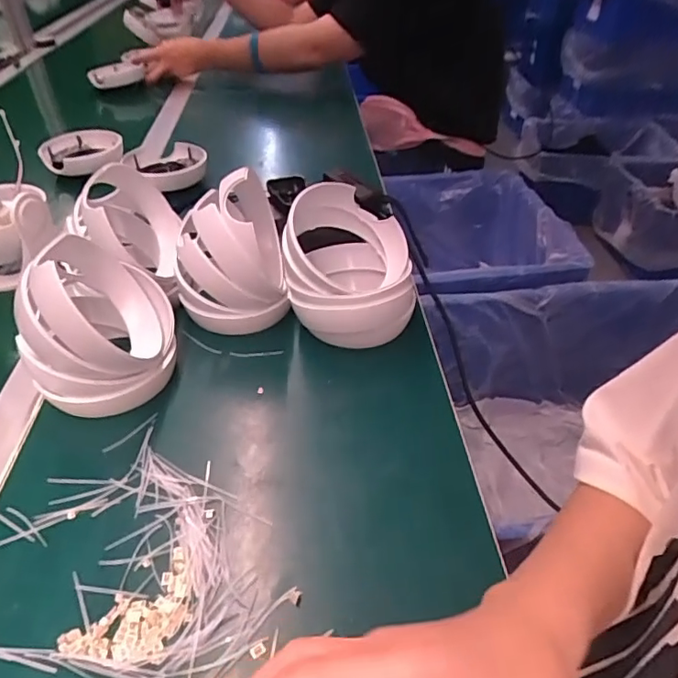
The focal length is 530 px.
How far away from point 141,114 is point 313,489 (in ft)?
3.712

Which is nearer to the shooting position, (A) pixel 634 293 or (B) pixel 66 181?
(B) pixel 66 181

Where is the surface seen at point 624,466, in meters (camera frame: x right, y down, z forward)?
(0.174, 0.078, 0.324)

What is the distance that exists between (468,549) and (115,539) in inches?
9.18

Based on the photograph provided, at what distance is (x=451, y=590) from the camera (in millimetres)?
324

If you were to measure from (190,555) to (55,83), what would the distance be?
1677mm

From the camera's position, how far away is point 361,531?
0.366m

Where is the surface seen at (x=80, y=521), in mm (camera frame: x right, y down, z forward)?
(-178, 126, 367)

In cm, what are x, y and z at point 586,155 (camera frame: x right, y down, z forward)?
(117.5, -87.1, 252.4)

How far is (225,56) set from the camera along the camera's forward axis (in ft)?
4.031

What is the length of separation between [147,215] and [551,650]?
20.98 inches

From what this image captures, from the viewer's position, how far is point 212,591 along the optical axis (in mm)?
327

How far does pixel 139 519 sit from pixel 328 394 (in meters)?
0.181

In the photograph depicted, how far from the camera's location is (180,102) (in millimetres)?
1315

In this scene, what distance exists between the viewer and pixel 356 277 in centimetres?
56.5

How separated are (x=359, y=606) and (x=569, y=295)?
0.703 meters

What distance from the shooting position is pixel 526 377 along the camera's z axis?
3.173ft

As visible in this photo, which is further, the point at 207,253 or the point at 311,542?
the point at 207,253

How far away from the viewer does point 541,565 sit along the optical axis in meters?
0.273

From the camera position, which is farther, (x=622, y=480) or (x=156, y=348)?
(x=156, y=348)

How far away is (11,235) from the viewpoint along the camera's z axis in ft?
1.870

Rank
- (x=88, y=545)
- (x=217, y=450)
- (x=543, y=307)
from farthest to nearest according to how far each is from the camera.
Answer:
(x=543, y=307) → (x=217, y=450) → (x=88, y=545)

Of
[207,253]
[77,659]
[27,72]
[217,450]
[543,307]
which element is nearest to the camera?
[77,659]
